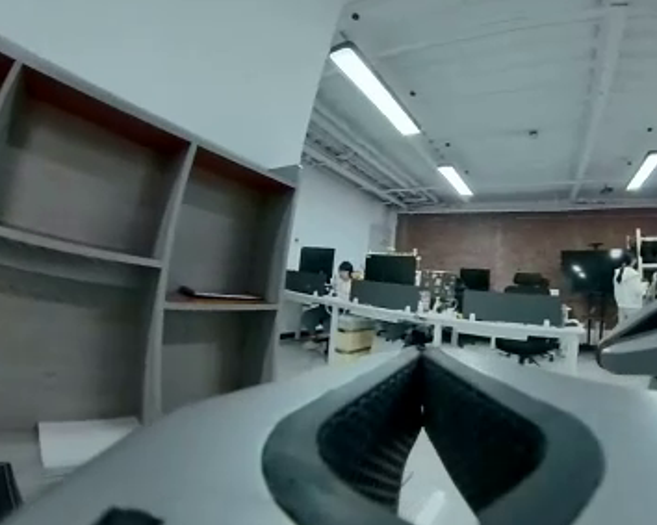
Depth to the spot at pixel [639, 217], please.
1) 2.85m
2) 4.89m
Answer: 1
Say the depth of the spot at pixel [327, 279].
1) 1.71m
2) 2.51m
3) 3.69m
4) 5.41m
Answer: 3
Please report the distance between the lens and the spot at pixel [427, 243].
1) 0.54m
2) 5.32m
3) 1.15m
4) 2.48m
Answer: 2
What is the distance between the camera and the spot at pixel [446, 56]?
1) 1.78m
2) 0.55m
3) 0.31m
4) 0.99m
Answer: 1
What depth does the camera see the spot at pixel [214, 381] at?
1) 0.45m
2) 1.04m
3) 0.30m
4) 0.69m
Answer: 4
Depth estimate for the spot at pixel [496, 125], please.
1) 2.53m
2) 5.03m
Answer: 1
